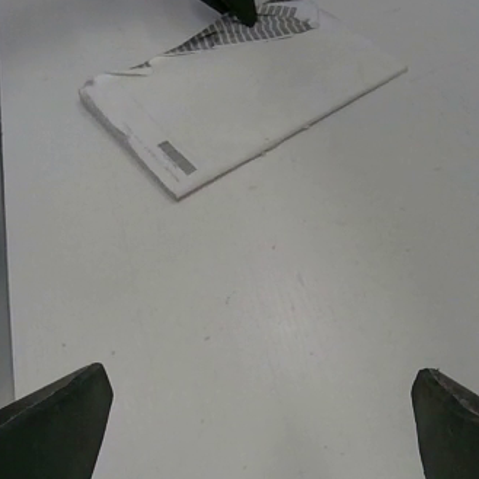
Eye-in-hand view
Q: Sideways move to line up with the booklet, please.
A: 3 centimetres left
